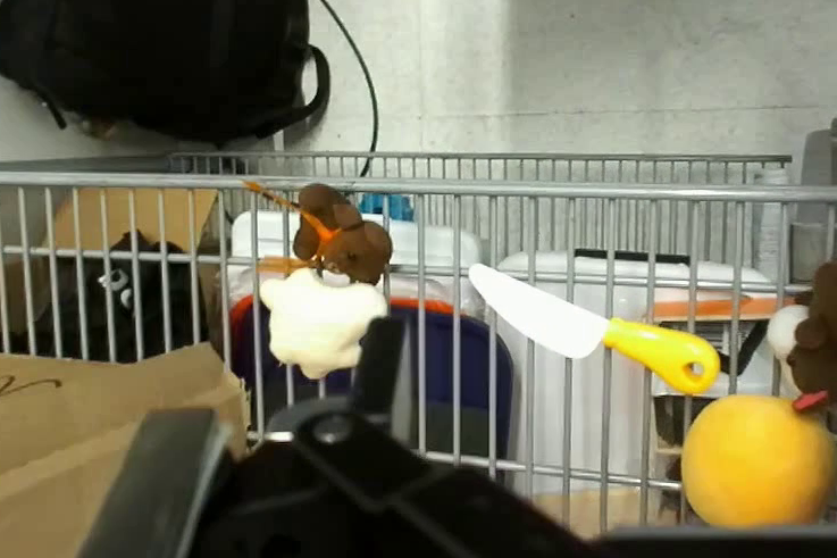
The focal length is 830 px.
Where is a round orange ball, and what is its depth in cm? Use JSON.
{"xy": [756, 448], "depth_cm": 35.4}
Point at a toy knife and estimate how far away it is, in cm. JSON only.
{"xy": [550, 319], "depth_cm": 42.0}
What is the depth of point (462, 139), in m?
1.164
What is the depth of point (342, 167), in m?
1.135
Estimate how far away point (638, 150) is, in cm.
110.9
